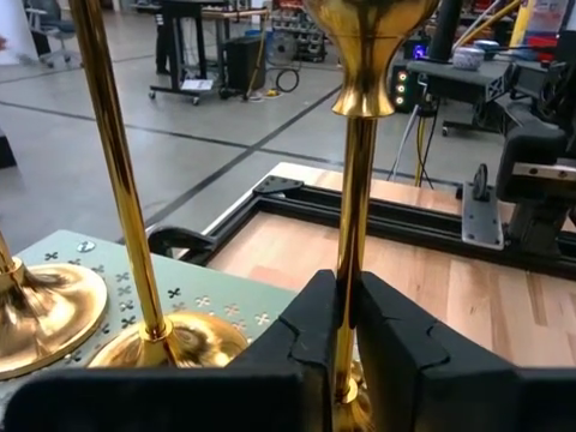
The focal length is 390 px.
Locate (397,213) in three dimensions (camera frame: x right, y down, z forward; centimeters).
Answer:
(15.7, -0.4, 54.6)

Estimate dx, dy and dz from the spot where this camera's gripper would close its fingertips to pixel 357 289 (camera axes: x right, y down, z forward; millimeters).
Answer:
(1, -2, -12)

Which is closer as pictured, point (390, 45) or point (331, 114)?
point (390, 45)

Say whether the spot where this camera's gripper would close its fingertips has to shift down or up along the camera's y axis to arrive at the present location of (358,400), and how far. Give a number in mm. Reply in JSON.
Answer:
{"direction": "down", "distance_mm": 35}

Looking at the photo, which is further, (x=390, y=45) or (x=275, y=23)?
(x=275, y=23)

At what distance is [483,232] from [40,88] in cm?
494.0

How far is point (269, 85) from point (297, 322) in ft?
16.14

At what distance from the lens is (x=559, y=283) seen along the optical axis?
43.4cm

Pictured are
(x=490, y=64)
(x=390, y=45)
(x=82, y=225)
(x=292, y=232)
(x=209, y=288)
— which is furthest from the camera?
(x=82, y=225)

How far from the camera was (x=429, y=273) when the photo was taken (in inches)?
17.79

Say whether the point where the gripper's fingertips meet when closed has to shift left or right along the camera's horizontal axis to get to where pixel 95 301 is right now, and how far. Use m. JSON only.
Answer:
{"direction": "left", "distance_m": 0.105}

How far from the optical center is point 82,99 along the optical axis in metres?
4.01

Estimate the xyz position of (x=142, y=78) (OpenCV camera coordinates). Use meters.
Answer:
(-1.707, -1.617, 4.675)

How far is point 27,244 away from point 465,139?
3.32m

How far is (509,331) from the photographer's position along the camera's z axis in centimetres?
37.3

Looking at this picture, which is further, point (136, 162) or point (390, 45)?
point (136, 162)

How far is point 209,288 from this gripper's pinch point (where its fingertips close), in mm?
106

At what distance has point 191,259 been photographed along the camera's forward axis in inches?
17.73

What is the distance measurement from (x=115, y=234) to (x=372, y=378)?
2.13 m

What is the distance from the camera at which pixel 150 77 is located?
4.73 meters

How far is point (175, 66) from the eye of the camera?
417.7 cm

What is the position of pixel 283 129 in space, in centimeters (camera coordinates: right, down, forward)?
(-3.1, -78.2, 351.6)

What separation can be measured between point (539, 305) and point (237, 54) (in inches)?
164.91

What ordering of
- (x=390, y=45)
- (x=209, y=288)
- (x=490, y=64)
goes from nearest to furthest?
(x=390, y=45) < (x=209, y=288) < (x=490, y=64)

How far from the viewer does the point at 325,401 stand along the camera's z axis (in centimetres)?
6.0

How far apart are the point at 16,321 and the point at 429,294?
373mm

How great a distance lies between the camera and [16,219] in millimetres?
2127
